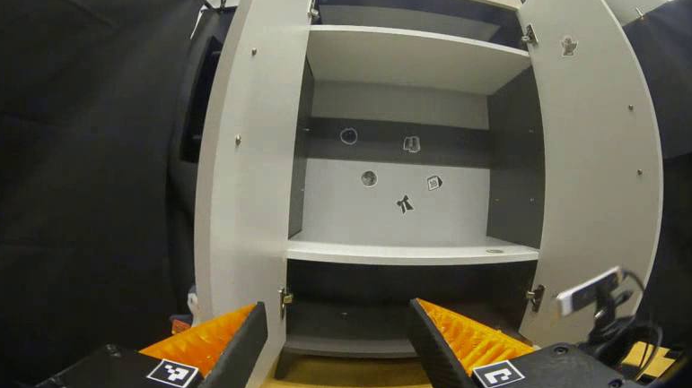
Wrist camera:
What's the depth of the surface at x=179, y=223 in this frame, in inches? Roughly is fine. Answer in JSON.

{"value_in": 36}

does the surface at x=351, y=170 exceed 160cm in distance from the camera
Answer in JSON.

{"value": false}

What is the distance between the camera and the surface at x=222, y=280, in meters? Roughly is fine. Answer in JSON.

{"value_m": 0.21}

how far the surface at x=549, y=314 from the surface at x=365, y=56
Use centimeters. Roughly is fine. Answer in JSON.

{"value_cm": 70}

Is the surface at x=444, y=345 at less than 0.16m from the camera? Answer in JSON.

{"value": true}

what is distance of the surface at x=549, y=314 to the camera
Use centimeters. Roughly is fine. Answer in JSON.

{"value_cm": 38}

